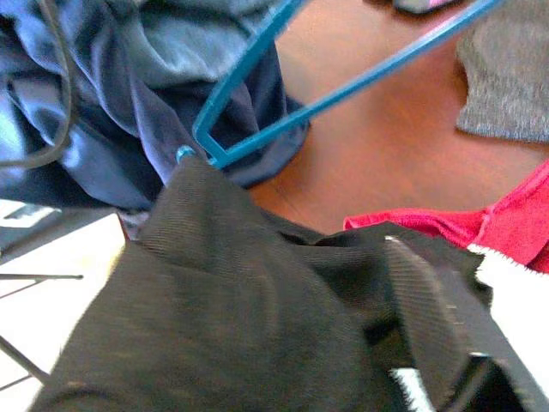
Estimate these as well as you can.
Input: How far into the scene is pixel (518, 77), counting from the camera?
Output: 34.0 cm.
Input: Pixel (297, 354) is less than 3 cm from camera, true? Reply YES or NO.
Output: NO.
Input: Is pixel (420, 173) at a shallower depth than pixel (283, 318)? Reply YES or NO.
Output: NO.
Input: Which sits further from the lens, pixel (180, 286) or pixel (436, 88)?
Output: Pixel (436, 88).
